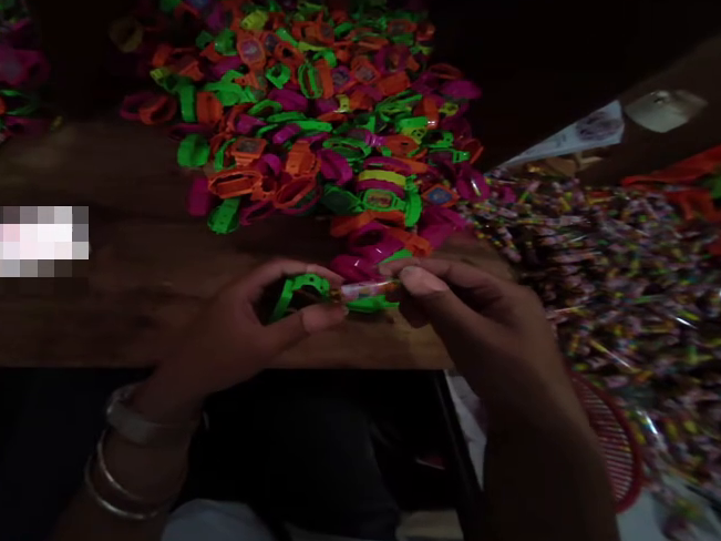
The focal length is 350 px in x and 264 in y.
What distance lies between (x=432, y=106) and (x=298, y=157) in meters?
0.26

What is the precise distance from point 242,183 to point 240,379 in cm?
26.2

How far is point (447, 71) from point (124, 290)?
627mm

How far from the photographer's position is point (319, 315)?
0.701ft

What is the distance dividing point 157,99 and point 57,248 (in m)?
0.27

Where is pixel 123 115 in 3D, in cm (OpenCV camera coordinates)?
(-27.8, -24.5, 33.1)

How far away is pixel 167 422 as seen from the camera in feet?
0.63

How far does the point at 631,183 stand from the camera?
637 millimetres

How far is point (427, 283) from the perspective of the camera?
8.81 inches

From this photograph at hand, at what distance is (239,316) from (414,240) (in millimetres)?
286

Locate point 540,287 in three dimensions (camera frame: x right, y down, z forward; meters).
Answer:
(0.210, 0.021, 0.520)

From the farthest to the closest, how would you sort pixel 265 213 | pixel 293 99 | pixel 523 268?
pixel 523 268 → pixel 293 99 → pixel 265 213

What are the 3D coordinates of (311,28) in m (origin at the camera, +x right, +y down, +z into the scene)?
(-0.061, -0.469, 0.446)

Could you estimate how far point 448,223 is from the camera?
499 mm

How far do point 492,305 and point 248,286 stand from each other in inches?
5.46

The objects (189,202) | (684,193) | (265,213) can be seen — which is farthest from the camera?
(684,193)

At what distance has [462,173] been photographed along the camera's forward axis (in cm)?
52.5

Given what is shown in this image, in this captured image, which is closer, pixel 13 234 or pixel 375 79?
pixel 13 234

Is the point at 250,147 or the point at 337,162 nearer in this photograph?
the point at 250,147

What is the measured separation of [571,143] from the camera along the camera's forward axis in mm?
565

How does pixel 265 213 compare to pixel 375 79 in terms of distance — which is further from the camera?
pixel 375 79

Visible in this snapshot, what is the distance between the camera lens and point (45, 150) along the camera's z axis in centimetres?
27.9

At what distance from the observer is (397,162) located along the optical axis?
0.44 m
